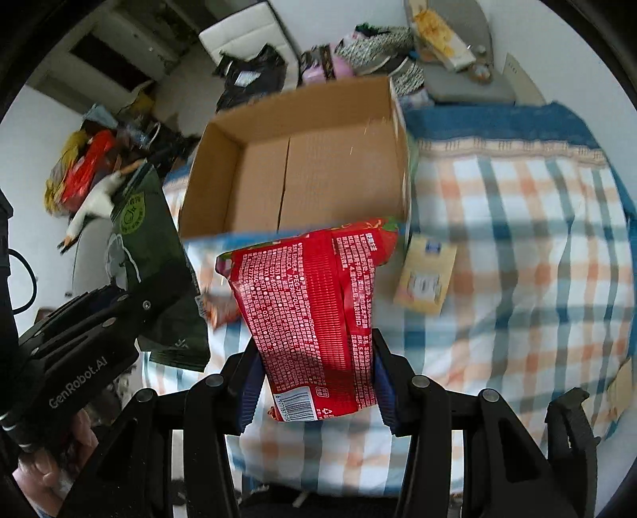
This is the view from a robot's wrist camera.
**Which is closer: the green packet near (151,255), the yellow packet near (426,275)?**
The green packet.

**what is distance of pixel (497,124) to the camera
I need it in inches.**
Roughly 11.3 inches.

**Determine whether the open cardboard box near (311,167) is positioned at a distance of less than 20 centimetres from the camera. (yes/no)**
No.

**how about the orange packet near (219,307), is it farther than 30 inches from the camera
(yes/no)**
No.

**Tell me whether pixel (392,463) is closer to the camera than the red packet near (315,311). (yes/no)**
No.

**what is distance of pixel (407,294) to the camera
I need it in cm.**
Roughly 30.5 centimetres.

